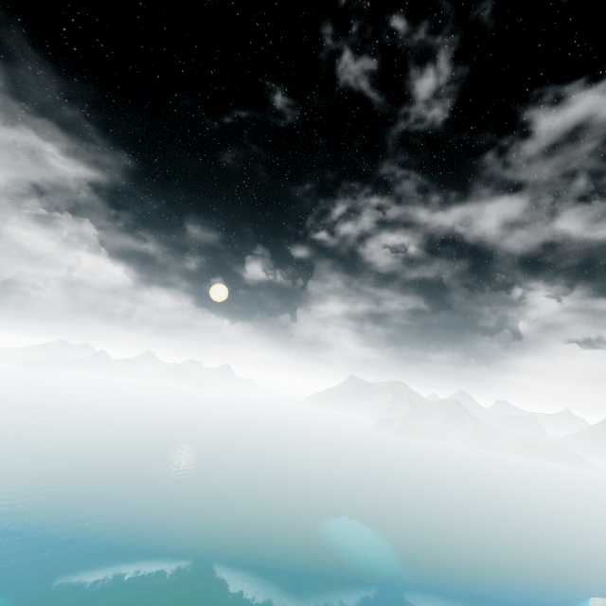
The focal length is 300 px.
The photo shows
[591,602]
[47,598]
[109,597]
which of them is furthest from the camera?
[591,602]

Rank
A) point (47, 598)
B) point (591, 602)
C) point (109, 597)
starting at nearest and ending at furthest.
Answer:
point (47, 598) < point (109, 597) < point (591, 602)

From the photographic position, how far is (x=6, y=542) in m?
68.9

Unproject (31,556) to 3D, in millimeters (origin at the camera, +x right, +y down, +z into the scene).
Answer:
(-58251, 54388, 65062)

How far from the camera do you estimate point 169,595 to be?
61188 millimetres

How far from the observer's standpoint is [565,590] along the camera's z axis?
261 feet

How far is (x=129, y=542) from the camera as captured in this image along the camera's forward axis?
242ft

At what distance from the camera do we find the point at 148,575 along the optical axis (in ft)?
212

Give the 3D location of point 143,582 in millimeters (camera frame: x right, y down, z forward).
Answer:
(-33305, 58407, 63250)

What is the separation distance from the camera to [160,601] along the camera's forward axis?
59.9 metres

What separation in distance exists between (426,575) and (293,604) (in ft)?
118

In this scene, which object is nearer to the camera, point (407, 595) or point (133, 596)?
point (133, 596)

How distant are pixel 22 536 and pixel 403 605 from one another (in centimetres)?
8713

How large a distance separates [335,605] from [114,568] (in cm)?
4814

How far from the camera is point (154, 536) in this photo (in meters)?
76.4

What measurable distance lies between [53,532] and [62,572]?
15181 mm

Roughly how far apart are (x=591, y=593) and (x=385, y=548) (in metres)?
53.6

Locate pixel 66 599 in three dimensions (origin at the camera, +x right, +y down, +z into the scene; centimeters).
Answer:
(-4305, 5410, 5522)

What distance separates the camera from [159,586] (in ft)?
206

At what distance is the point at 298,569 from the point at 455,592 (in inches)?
1483

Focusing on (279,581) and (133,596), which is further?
(279,581)

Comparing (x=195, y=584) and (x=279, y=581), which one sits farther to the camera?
(x=279, y=581)

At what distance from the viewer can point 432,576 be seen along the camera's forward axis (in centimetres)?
7644
